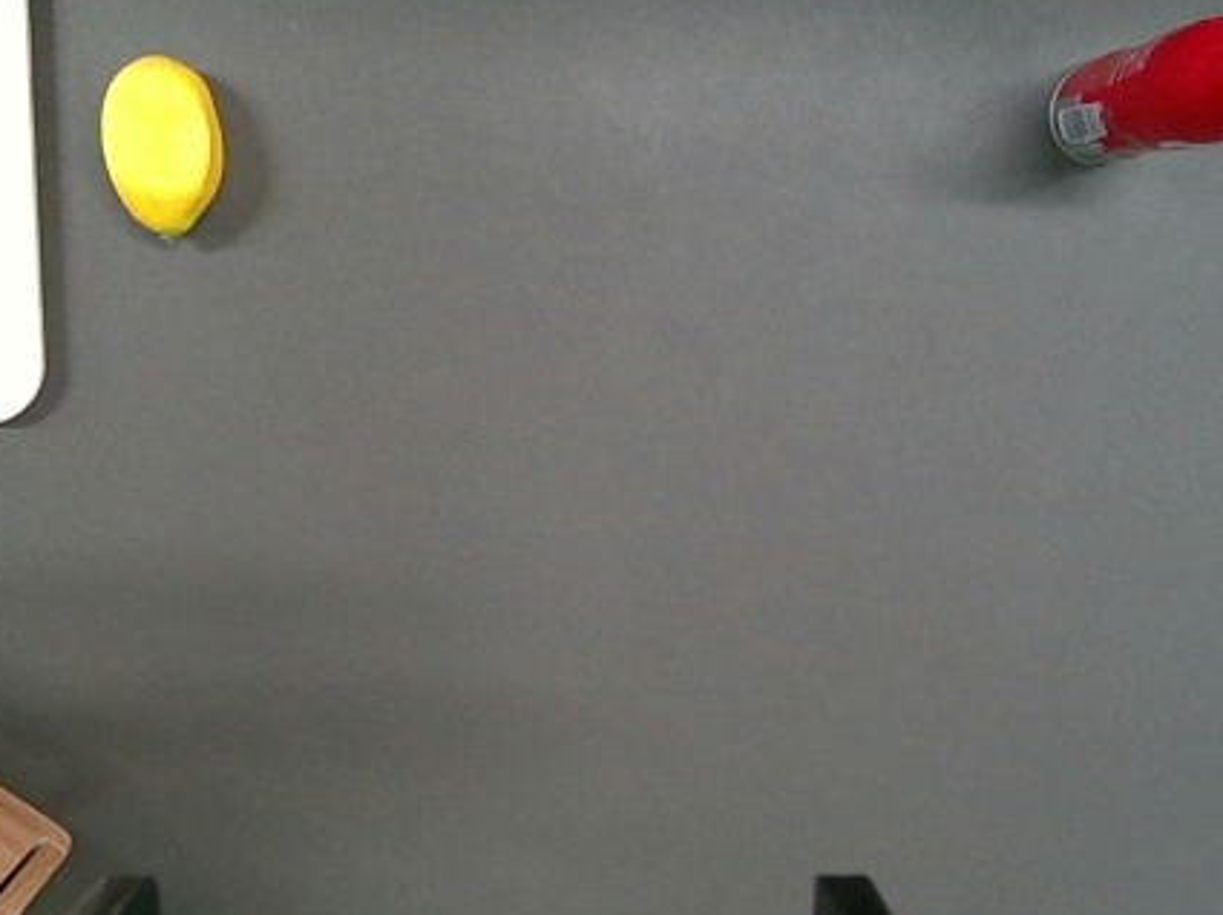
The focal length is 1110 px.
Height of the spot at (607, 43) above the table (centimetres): 0.0
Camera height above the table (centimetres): 60.6
